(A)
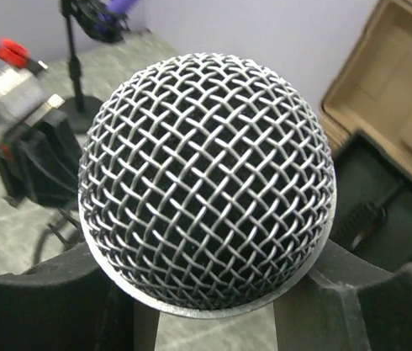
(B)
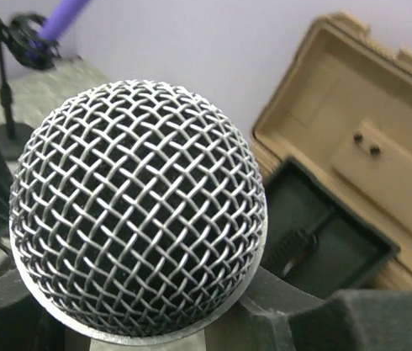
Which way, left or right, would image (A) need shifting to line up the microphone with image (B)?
left
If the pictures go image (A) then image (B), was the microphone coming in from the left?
no
